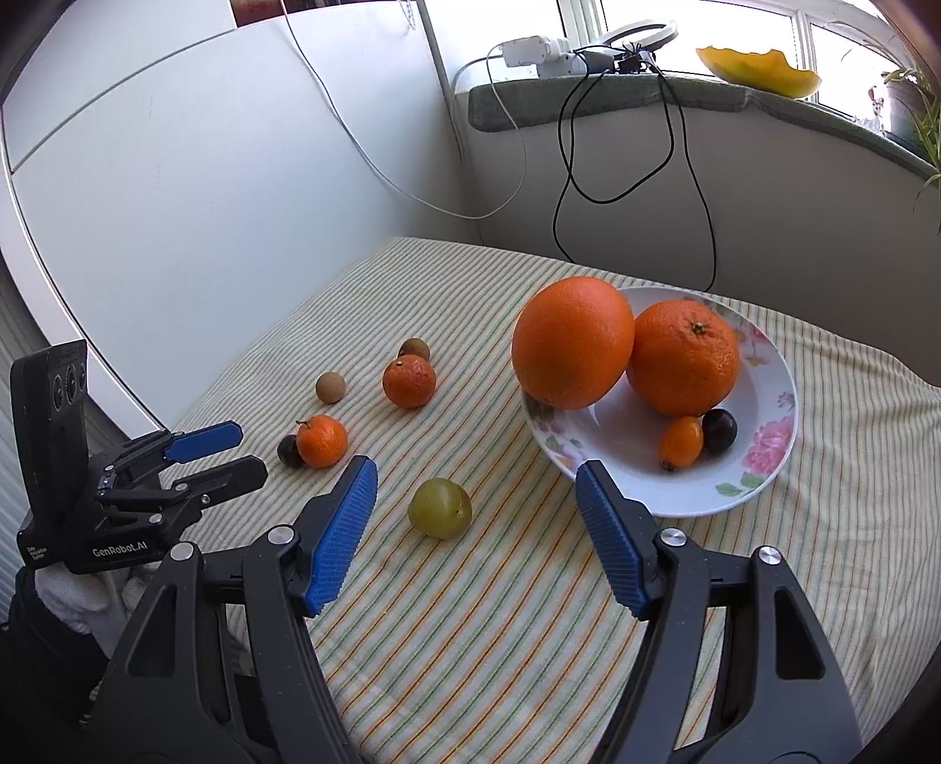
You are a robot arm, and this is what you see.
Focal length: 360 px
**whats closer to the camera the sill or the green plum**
The green plum

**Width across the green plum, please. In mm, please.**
Roughly 33mm

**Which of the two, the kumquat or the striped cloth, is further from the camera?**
The kumquat

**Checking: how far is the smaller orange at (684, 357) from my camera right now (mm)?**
Roughly 167mm

